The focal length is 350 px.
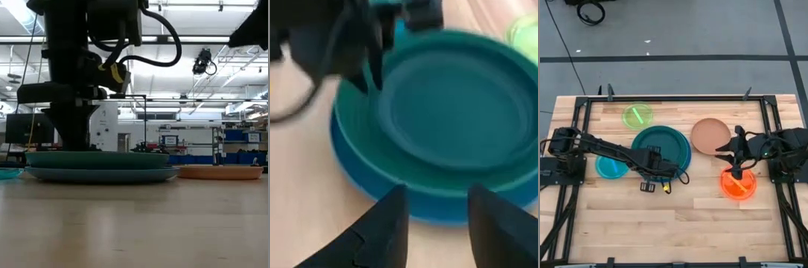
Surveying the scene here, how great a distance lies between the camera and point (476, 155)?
351 mm

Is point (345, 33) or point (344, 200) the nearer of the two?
point (345, 33)

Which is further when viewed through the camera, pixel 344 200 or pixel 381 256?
pixel 344 200

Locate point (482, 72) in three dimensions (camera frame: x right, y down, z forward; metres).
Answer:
(0.097, -0.076, 0.429)

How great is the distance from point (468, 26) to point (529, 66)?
6.05 inches

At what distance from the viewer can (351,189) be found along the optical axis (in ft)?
1.16

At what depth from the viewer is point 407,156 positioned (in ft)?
1.12

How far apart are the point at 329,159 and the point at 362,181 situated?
62mm

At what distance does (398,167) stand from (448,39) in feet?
0.66

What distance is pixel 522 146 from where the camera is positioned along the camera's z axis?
0.35m

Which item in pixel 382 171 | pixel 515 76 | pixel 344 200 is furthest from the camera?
pixel 515 76

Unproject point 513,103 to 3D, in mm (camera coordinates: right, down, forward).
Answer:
(128, -36, 402)

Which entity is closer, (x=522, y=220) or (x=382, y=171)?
(x=522, y=220)

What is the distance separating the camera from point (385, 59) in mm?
418

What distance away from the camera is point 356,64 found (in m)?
0.27

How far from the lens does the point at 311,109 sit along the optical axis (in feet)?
1.37

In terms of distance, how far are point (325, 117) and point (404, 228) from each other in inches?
13.68

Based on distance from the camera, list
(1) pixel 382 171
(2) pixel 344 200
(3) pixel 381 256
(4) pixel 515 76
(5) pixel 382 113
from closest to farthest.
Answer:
(3) pixel 381 256
(1) pixel 382 171
(2) pixel 344 200
(5) pixel 382 113
(4) pixel 515 76

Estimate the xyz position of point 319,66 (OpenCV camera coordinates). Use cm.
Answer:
(-6.4, -5.1, 26.5)

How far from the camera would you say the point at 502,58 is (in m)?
0.43

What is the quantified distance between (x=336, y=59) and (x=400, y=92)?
5.90 inches

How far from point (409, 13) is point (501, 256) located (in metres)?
0.25

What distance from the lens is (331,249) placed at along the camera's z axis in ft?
0.21
